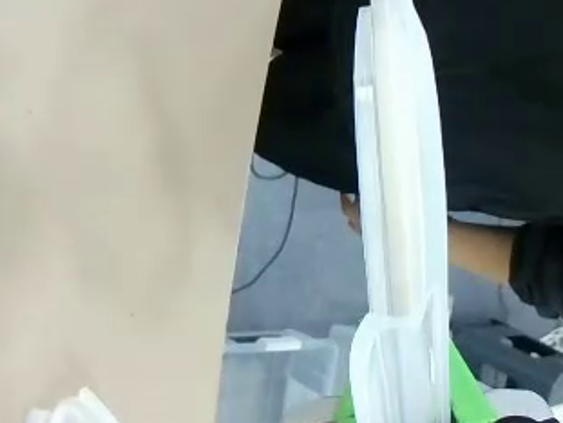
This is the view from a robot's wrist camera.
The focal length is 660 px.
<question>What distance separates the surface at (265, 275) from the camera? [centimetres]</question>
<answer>168.5</answer>
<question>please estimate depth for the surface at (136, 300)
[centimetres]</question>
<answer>55.7</answer>
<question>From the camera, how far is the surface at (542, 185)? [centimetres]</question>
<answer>50.0</answer>
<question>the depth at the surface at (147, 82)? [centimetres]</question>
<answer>52.9</answer>
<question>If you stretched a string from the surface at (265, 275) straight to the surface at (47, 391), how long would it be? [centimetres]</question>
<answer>117.1</answer>
